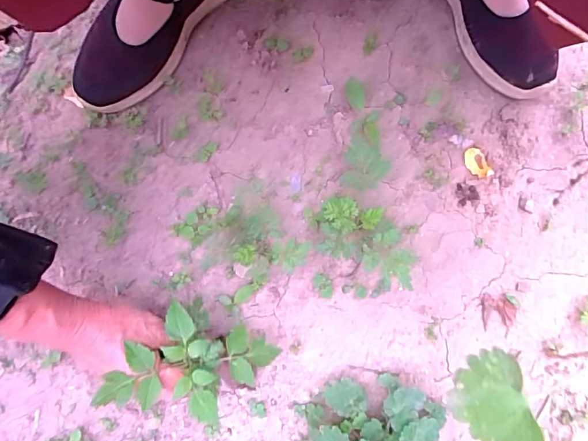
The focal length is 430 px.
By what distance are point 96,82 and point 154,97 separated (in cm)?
5.4

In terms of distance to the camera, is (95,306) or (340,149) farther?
(340,149)

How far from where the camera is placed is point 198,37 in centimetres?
46.6

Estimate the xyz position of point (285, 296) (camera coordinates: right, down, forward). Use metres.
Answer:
(-0.007, 0.075, 0.426)

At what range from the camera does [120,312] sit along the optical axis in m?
0.353

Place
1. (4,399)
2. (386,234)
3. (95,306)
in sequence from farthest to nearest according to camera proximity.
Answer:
(4,399)
(386,234)
(95,306)

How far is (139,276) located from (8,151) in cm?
20.0

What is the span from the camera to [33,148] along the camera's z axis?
47.1 cm

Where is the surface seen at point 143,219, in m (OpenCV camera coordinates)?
(-0.151, -0.001, 0.445)

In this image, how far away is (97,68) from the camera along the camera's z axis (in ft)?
1.427

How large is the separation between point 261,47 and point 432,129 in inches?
7.94

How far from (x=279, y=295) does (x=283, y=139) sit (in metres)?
0.159

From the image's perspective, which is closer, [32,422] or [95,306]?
[95,306]

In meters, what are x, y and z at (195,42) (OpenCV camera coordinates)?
(-0.104, -0.192, 0.466)

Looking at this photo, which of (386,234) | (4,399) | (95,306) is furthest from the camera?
(4,399)

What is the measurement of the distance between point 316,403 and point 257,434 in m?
0.062

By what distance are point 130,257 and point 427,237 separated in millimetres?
298

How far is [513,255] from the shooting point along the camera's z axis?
41.6 cm

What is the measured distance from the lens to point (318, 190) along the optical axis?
1.436ft

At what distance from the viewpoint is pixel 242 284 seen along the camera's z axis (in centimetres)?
42.5

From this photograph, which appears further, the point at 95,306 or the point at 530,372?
the point at 530,372

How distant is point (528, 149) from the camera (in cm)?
43.2

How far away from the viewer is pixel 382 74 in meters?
0.452
